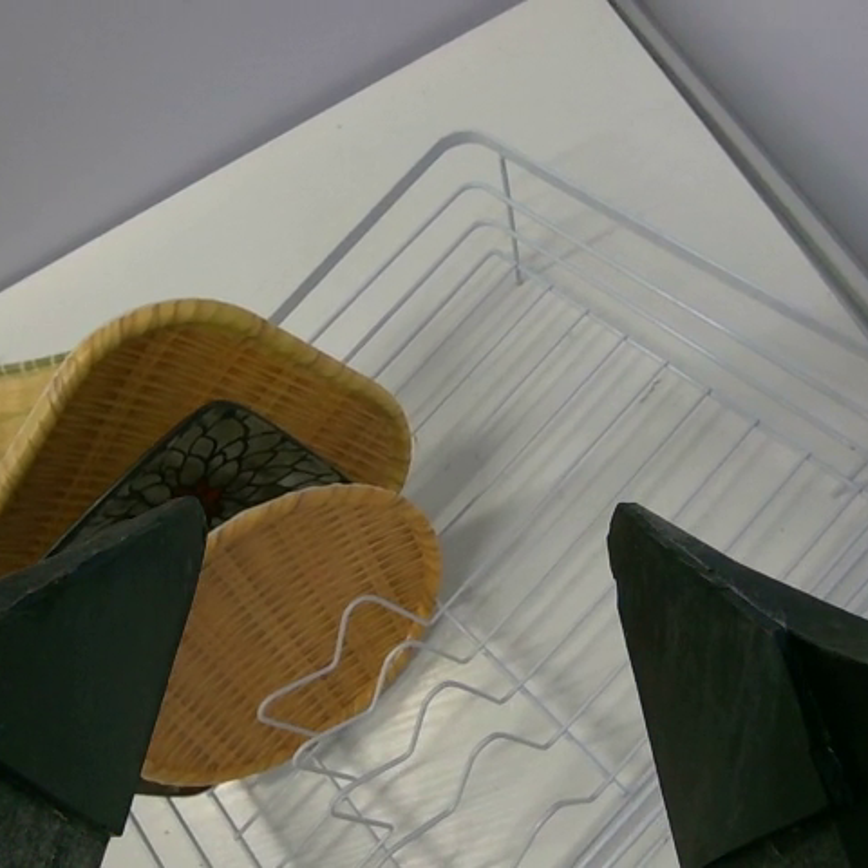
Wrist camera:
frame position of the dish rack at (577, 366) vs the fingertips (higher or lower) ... higher
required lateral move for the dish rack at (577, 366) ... right
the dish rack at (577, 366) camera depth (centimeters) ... 44.7
